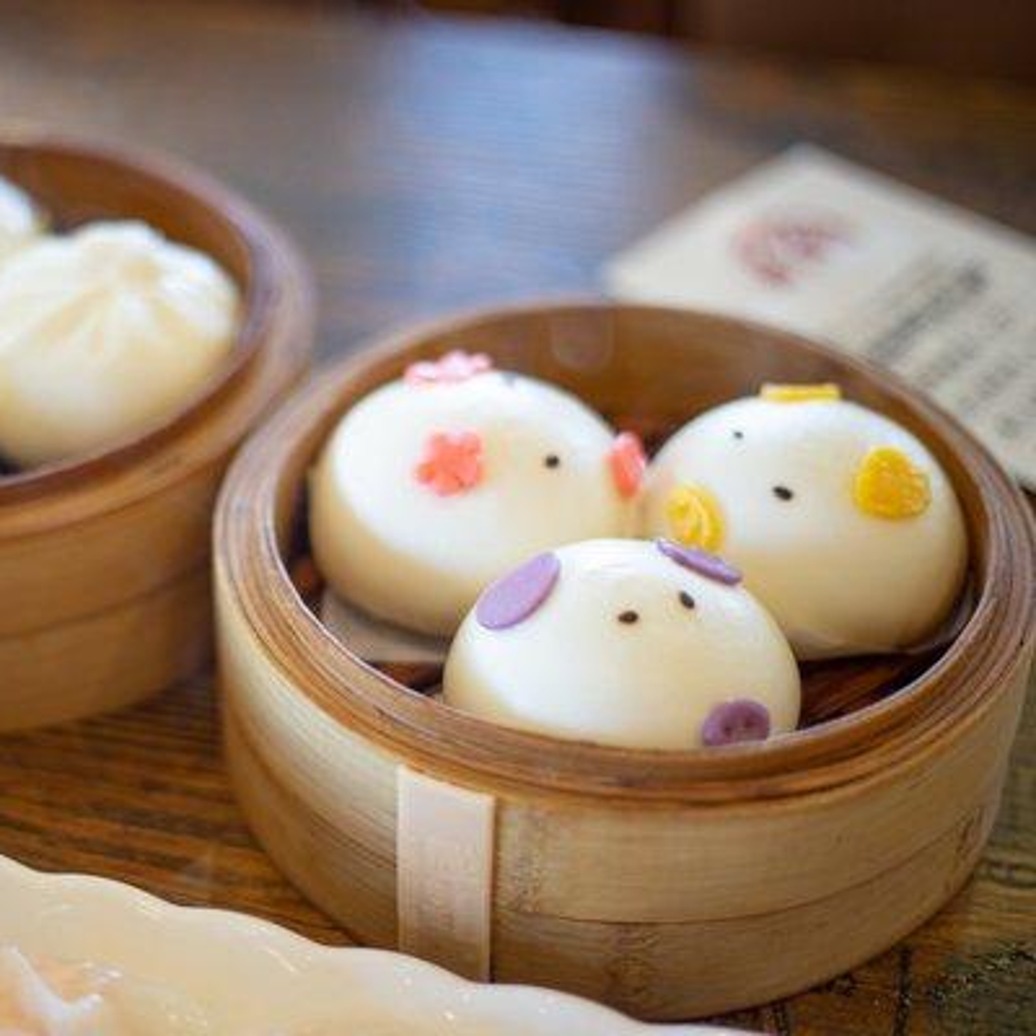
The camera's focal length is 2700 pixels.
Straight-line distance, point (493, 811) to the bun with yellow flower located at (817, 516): 0.101 m.
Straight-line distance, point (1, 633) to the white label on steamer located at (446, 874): 0.121 m.
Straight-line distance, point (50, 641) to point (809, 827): 0.173 m.
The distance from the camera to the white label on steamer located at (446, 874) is 0.503 m.
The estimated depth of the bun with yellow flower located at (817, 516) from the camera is 0.538 m.
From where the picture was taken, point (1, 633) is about 0.572 m away.
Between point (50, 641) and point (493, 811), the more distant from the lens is point (50, 641).
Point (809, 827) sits 0.488 m from the camera.
